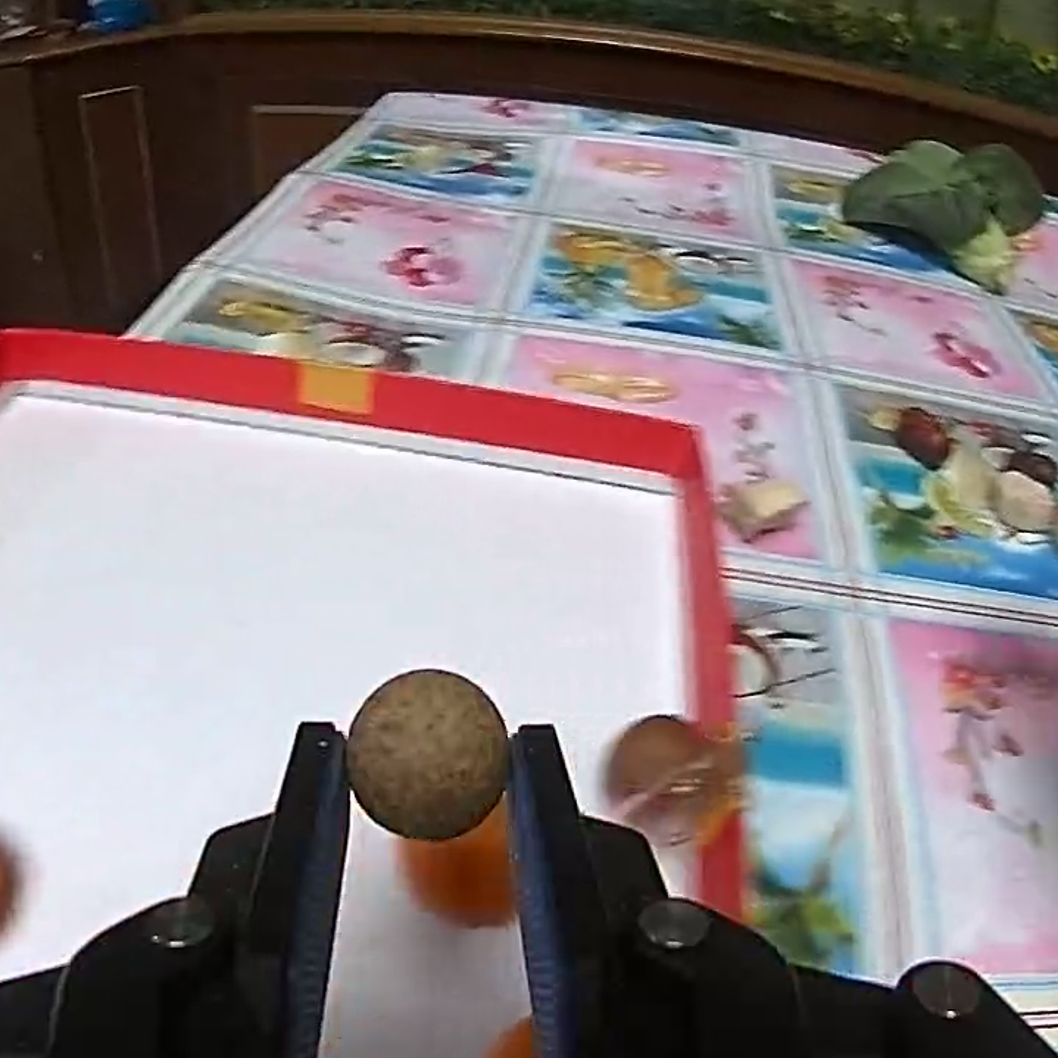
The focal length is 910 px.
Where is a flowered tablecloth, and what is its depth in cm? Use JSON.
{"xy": [1026, 773], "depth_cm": 20.3}
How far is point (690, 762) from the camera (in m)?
0.18
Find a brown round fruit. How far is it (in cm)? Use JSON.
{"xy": [430, 754], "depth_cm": 11.9}
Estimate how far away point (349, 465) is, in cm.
28.5
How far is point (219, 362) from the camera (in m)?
0.29
